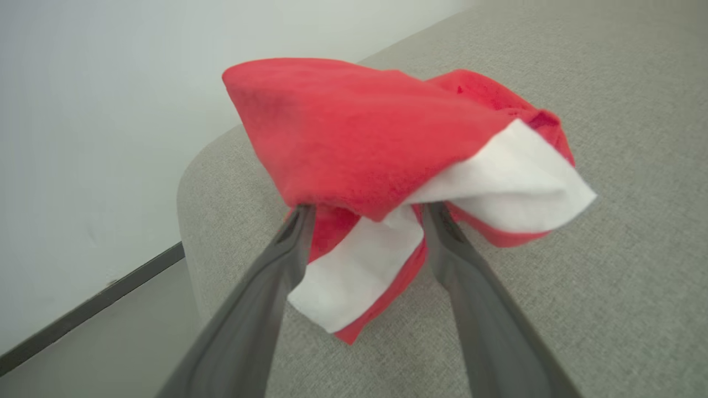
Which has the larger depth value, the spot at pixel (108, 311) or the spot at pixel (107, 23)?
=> the spot at pixel (108, 311)
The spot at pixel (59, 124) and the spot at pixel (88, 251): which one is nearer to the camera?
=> the spot at pixel (59, 124)
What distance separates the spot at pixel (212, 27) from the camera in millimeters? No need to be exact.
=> 463 mm
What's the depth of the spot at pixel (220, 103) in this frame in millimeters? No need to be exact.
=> 547 mm
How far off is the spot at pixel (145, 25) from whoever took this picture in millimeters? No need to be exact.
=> 414 mm
